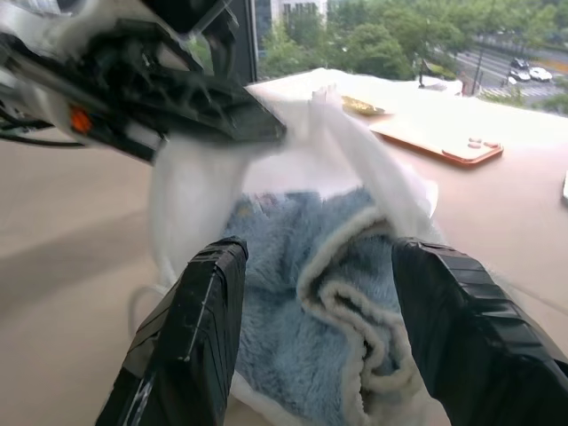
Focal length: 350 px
nearer item, the towel @ (302, 294) vs pixel (220, 62): towel @ (302, 294)
closest between pixel (302, 391) and pixel (455, 301): pixel (455, 301)
nearest to cam (pixel (92, 58)|pixel (468, 159)): pixel (92, 58)
camera depth of pixel (194, 130) (inches): 5.4
pixel (125, 82) depth value (inches): 5.7
